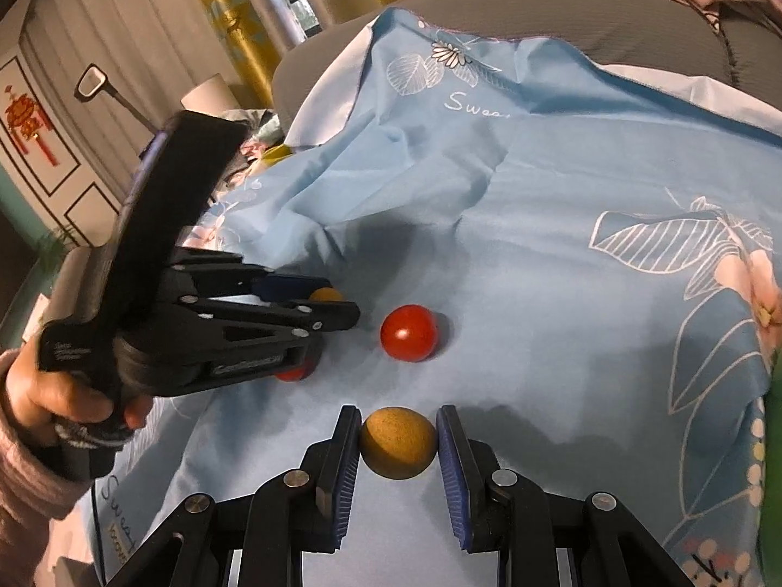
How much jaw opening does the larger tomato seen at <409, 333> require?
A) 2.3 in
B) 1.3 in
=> B) 1.3 in
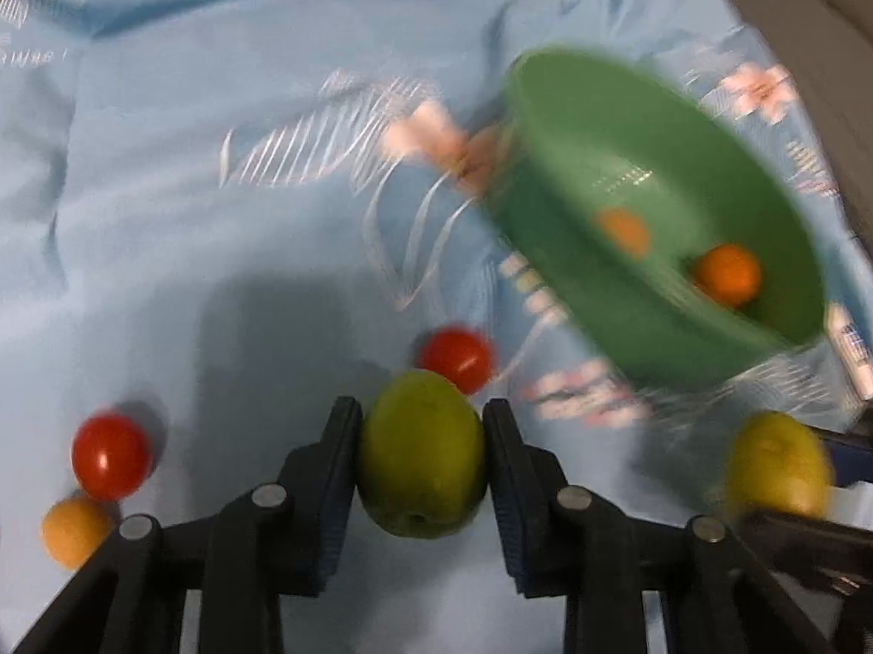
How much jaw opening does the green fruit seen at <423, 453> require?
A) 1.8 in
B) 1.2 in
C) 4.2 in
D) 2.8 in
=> B) 1.2 in
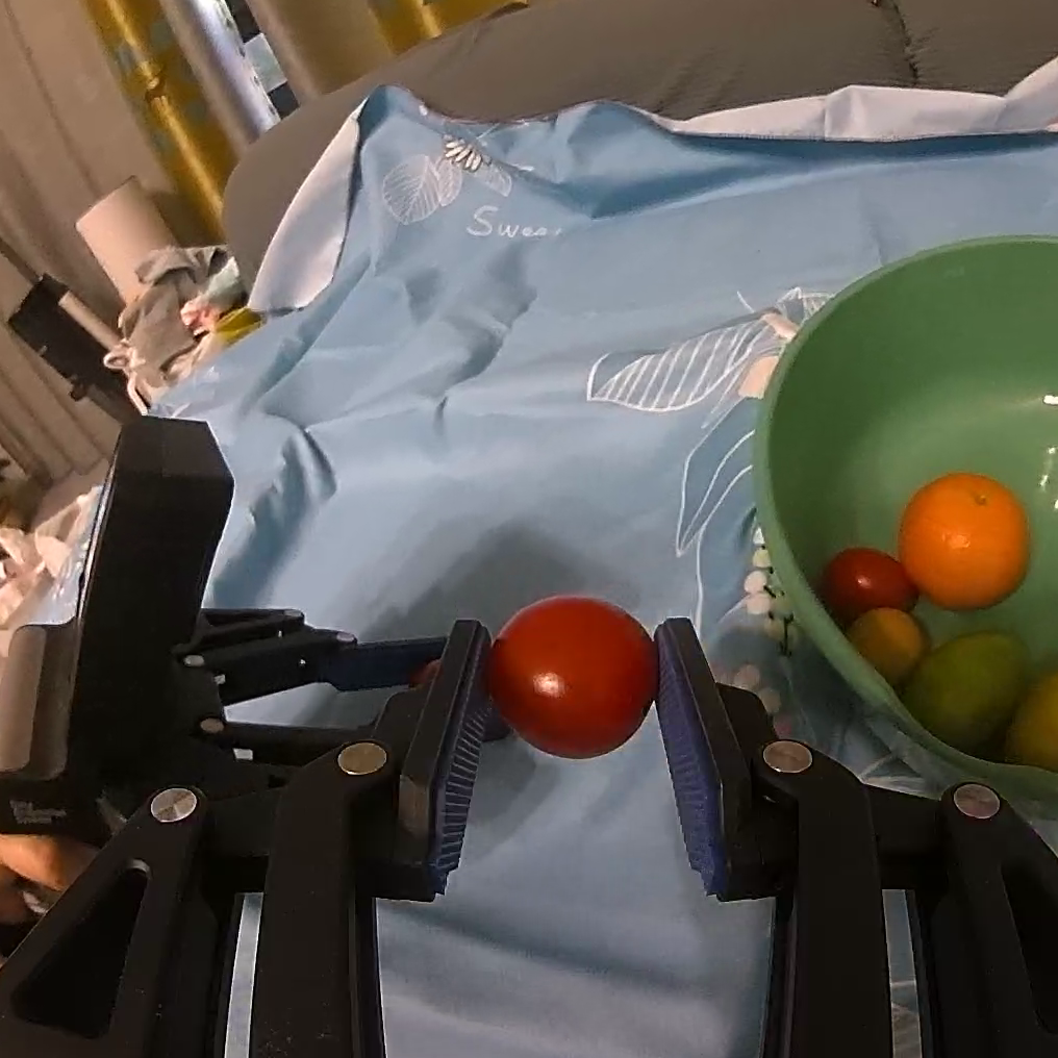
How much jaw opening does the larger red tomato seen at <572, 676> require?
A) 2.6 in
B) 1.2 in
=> B) 1.2 in
